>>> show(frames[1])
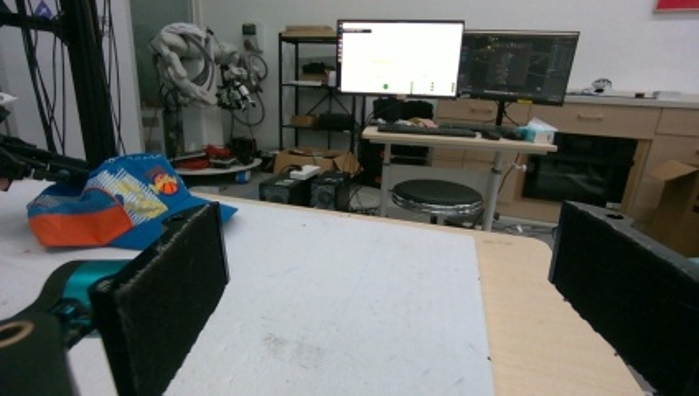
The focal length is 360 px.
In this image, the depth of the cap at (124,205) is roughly 42 cm.
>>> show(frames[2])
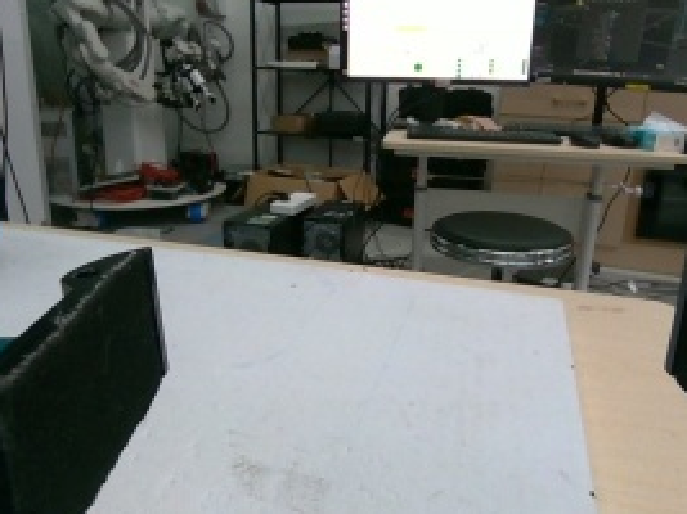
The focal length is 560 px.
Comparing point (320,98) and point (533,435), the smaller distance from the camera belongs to point (533,435).
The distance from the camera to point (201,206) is 306 cm.
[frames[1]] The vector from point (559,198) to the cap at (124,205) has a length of 261 cm.
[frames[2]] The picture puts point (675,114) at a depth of 220 cm.
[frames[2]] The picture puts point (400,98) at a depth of 313 cm.
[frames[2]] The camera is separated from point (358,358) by 39 cm.
